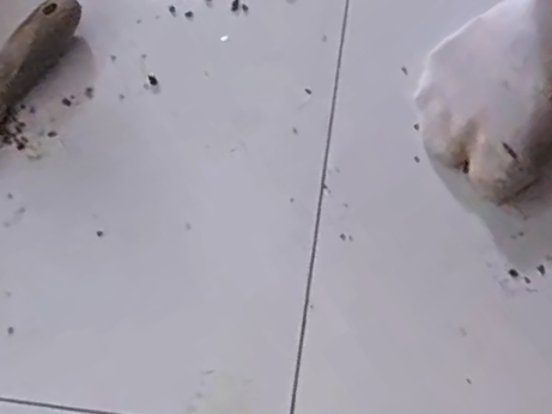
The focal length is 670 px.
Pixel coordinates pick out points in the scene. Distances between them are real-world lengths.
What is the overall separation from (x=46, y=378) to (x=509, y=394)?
26.1 cm

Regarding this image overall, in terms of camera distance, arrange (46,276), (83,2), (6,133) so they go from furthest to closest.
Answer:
(83,2) > (6,133) > (46,276)

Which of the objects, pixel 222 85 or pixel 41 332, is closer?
pixel 41 332

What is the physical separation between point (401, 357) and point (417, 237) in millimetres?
74

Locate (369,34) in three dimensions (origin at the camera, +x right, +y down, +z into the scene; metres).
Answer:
(0.067, -0.123, 0.476)

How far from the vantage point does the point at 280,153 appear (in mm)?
439

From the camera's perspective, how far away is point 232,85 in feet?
1.536

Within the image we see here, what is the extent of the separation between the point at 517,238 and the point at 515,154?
5.1 centimetres

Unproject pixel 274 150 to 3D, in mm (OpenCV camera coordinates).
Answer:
(-1, -37, 441)

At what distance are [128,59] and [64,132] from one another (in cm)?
7.1

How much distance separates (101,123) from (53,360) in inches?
6.34

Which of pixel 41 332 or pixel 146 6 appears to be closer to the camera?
pixel 41 332

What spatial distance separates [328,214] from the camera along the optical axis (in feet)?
1.368

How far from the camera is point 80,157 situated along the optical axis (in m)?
0.447

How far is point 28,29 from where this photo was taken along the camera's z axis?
1.524ft

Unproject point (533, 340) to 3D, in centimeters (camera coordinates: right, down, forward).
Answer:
(14.7, 7.6, 37.5)

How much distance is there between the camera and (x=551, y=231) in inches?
15.78

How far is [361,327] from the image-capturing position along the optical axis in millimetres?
387

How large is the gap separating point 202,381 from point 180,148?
0.155 meters

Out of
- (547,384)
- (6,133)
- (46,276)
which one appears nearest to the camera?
(547,384)

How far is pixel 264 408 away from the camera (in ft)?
1.215

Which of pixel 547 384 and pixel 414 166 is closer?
pixel 547 384

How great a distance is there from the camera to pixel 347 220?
414mm
